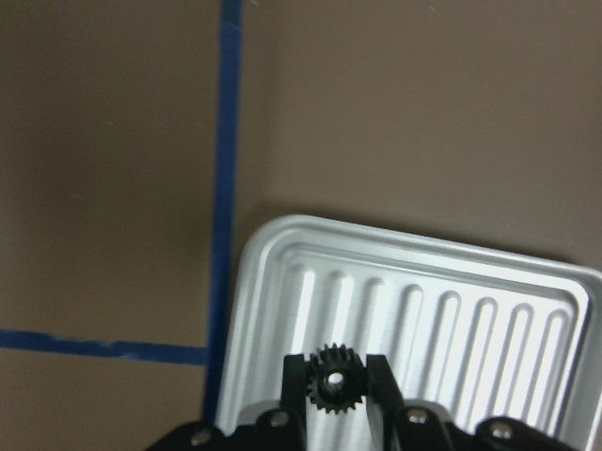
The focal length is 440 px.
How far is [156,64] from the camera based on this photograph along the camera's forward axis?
22.4cm

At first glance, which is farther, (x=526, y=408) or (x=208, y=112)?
(x=526, y=408)

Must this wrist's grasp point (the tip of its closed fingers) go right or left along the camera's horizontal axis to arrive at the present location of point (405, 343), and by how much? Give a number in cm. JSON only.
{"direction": "right", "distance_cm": 4.6}

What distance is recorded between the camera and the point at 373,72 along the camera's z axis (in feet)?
0.749

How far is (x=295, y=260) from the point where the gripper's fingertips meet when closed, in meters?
0.088

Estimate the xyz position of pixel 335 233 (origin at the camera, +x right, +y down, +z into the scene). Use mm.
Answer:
(17, 4, 235)

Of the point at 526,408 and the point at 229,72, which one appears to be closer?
the point at 229,72

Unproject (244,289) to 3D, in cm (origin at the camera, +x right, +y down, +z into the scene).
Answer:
(-3.2, 3.5, 23.8)

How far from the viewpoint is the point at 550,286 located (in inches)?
9.66

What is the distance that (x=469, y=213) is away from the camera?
0.241 metres

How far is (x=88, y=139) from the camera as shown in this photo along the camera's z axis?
0.748 ft

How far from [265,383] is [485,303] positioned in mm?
132

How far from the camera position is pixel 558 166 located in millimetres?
239

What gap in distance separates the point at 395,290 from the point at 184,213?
0.403ft

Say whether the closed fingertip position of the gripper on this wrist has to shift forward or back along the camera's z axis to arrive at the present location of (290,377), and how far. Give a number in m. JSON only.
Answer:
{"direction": "back", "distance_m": 0.022}

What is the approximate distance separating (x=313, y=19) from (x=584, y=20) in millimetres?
143

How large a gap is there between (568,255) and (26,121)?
0.990ft

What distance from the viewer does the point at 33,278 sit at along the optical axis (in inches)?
9.33

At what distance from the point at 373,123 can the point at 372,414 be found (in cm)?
15.8

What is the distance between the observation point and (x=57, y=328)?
241mm

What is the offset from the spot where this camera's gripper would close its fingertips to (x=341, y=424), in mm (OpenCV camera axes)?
(10, 55, 89)

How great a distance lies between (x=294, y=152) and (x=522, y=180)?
125 mm

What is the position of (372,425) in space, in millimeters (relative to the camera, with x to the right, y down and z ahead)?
(17, 50, 110)

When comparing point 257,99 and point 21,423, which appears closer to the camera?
point 257,99

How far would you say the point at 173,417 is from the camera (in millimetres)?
251
